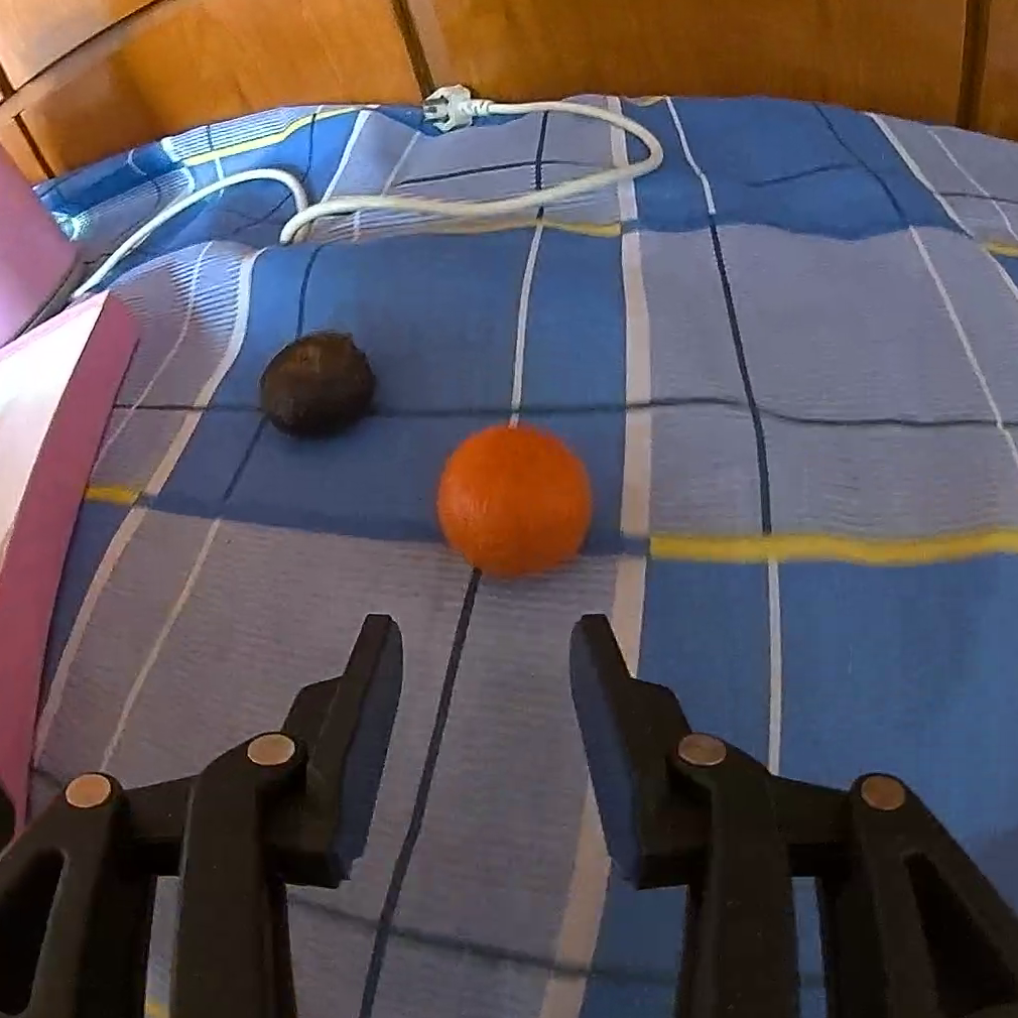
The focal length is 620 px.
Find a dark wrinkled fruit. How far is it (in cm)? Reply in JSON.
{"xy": [315, 387], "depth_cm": 19.9}
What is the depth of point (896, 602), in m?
0.131
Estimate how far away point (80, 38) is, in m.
0.324
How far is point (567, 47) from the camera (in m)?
0.325
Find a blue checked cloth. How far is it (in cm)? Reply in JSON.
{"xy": [931, 423], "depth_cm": 15.9}
